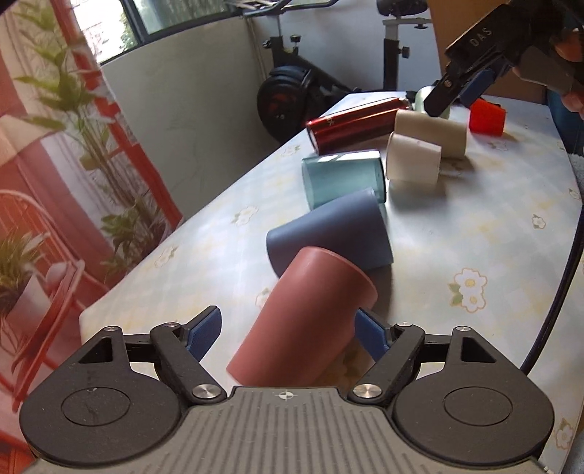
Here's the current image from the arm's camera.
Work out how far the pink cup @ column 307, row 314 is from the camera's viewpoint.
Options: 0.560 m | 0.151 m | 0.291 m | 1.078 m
0.151 m
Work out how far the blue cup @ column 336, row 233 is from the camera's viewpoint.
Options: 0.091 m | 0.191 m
0.191 m
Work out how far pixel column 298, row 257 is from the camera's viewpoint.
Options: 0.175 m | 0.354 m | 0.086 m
0.175 m
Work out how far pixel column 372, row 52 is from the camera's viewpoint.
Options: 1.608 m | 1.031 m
1.031 m
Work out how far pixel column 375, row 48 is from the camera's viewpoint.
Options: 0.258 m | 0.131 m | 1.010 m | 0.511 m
1.010 m
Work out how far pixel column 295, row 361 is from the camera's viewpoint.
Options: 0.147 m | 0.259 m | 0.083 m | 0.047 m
0.147 m
